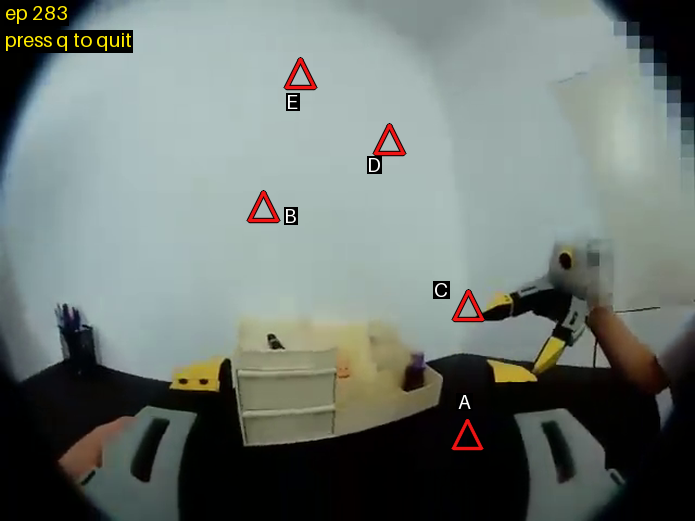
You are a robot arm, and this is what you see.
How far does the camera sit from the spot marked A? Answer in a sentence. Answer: I'd estimate 241 millimetres.
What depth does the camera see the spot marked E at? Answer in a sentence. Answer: The spot marked E sits about 512 millimetres away.
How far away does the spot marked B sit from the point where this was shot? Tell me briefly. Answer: About 451 millimetres.
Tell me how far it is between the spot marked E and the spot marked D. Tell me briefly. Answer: Roughly 358 millimetres in a straight line.
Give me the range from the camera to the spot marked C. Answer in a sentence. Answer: It's 731 millimetres away.
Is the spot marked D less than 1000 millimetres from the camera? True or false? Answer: true
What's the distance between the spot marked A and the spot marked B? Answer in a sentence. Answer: It comes to 564 millimetres.
